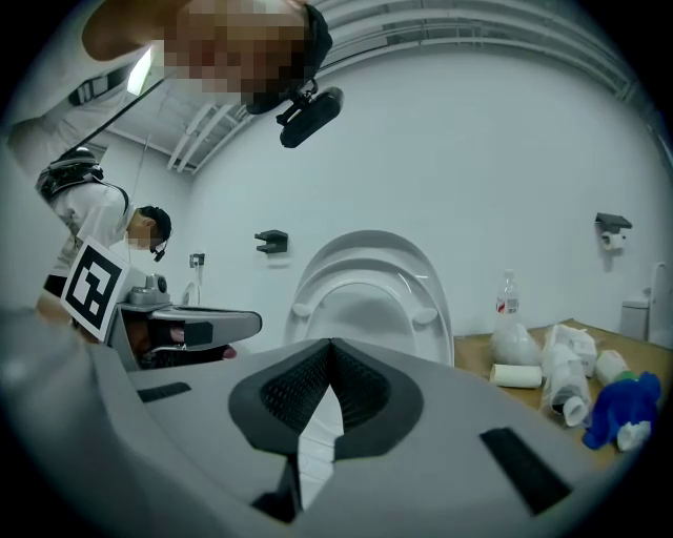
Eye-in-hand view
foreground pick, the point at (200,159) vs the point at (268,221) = the point at (268,221)
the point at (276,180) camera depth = 0.918 meters
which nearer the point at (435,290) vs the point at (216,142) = the point at (435,290)
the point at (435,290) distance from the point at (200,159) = 3.307 meters
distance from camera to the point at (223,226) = 1.169 meters
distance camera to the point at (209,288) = 1.191 meters
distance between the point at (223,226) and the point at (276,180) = 0.656 meters
